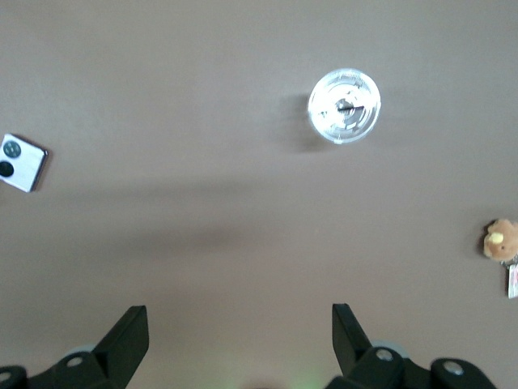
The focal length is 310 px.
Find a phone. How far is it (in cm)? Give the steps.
Pixel: (23, 163)
Edges: (11, 185), (28, 140)
Size in pixels = √((28 − 11)² + (185 − 140)²) = 48 px
Real size ≈ 9.3 cm
Depth = focal length × real size ÷ size in pixels = 310 × 9.3 ÷ 48 = 60.1 cm
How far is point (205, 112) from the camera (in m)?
0.562
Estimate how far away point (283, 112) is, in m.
0.560
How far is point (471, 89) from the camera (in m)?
0.546
